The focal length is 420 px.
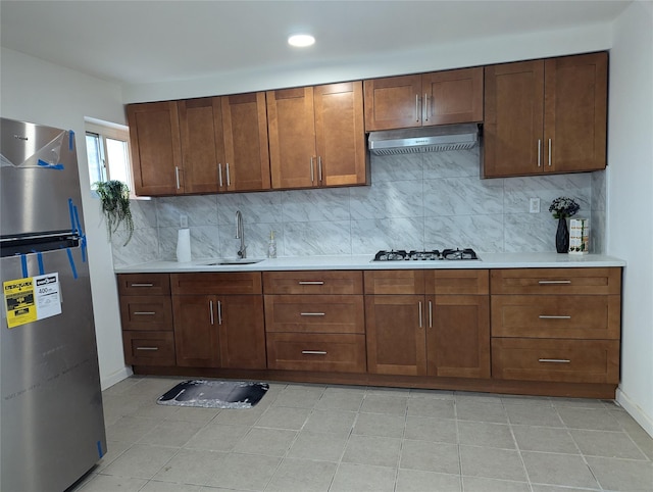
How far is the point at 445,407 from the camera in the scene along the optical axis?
266cm

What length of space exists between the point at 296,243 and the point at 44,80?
207 cm

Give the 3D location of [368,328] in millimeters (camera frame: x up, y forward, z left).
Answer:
(-571, 2928, -294)

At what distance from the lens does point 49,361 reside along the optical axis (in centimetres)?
180

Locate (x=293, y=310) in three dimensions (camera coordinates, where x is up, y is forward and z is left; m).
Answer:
(-0.47, 3.04, 0.24)

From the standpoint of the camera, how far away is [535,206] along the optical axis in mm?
3121

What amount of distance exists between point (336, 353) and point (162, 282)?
4.71ft

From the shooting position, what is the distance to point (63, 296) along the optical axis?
6.15ft

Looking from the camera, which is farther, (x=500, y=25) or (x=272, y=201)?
(x=272, y=201)

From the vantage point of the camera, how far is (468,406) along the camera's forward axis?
2652 mm

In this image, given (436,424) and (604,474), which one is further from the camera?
(436,424)

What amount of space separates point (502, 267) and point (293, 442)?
165 centimetres

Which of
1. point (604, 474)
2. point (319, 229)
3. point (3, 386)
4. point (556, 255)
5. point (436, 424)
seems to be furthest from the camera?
point (319, 229)

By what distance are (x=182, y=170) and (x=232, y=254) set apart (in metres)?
0.82

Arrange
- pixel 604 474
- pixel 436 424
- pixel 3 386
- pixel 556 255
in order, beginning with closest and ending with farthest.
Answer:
pixel 3 386, pixel 604 474, pixel 436 424, pixel 556 255

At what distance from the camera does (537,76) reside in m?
2.74

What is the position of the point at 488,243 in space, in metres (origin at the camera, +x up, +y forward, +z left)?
(0.02, 3.22, -1.24)

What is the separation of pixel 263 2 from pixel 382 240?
1.90 m

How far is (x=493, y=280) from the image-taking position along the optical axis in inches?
106

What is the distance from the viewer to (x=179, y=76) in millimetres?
3199

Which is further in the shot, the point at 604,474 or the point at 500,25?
the point at 500,25

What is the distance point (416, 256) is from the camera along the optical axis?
301 centimetres

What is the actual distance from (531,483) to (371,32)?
2.53m
